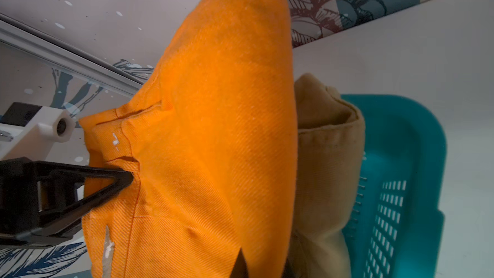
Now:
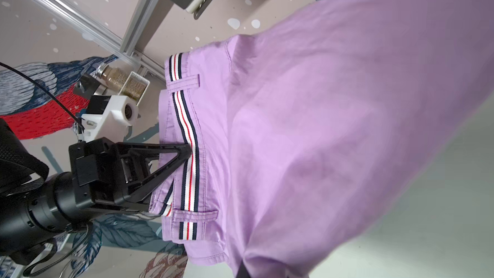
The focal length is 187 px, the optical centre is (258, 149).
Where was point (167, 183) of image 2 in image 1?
moved
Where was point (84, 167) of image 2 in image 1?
moved
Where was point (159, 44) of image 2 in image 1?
out of view
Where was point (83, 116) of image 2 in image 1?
moved
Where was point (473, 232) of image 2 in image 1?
out of view
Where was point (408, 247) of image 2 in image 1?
out of view
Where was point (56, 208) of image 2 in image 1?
moved
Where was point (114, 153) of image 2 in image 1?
moved
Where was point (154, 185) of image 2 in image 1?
moved
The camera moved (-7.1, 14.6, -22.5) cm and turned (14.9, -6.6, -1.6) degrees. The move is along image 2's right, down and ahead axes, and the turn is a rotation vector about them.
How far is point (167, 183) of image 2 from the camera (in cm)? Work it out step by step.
Same point in image 1: it moved, so can't triangulate
Depth by eye ≈ 22.6 cm
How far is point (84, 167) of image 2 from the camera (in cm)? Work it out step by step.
Same point in image 1: it moved, so can't triangulate
Depth by eye ≈ 18.3 cm
